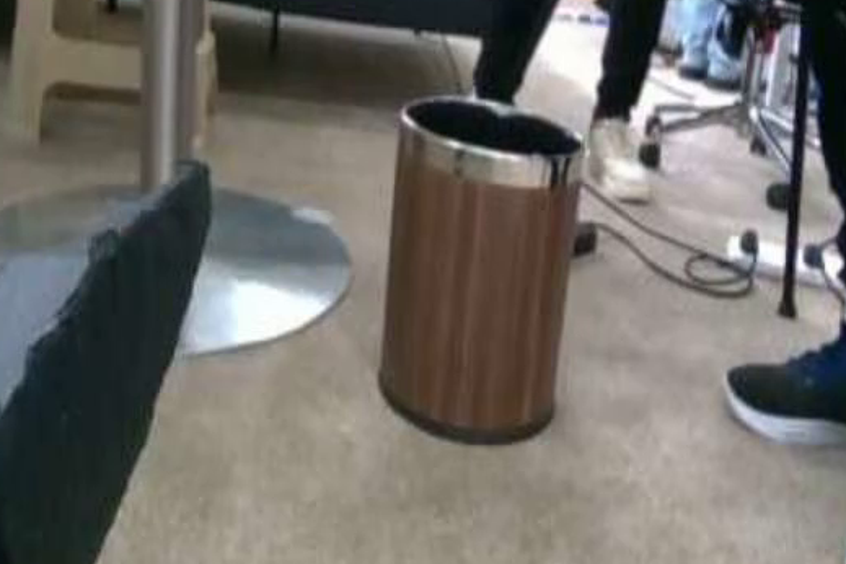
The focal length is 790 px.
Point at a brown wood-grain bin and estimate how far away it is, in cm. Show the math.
Location: (486, 170)
Edge pixels: (389, 262), (566, 280)
Apparent size = √((566 - 389)² + (280 - 262)²) = 178 px
Actual size ≈ 21.6 cm
Depth = focal length × actual size / apparent size = 790 × 21.6 / 178 = 95.9 cm
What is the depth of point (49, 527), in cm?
8.6
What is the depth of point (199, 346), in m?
1.019
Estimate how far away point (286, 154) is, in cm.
176.3
